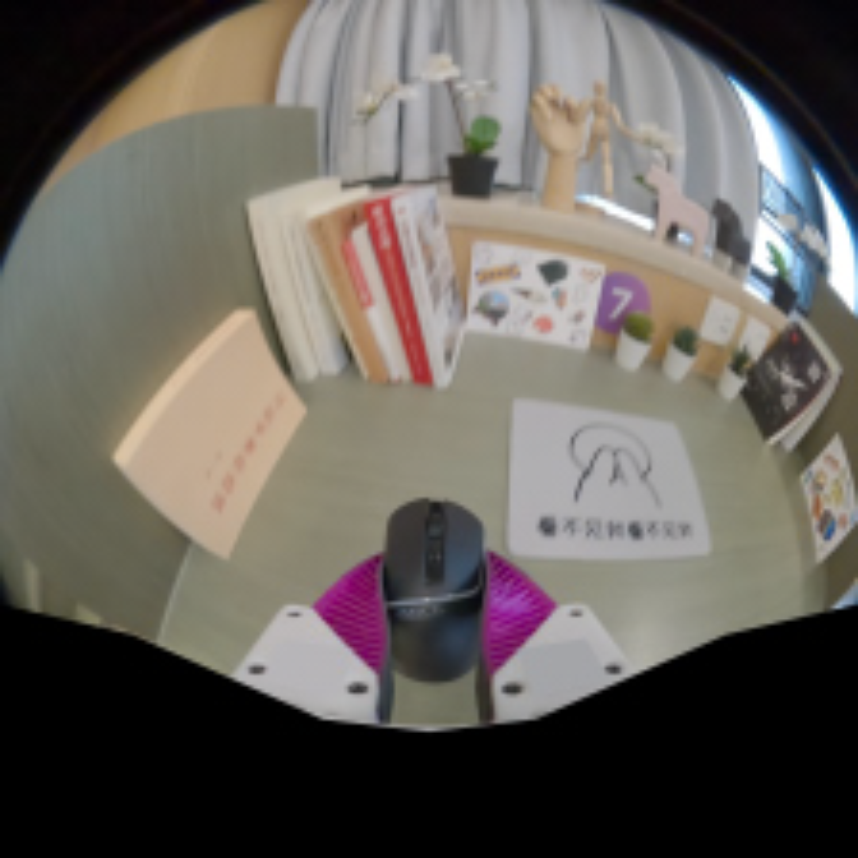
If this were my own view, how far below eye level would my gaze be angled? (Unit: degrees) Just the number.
48
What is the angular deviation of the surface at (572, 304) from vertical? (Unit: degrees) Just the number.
10
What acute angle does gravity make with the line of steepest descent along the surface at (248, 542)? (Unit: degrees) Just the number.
90
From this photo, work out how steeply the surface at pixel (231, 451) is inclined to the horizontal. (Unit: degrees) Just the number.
76
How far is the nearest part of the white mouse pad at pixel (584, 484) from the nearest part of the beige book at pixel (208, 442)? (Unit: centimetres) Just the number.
25
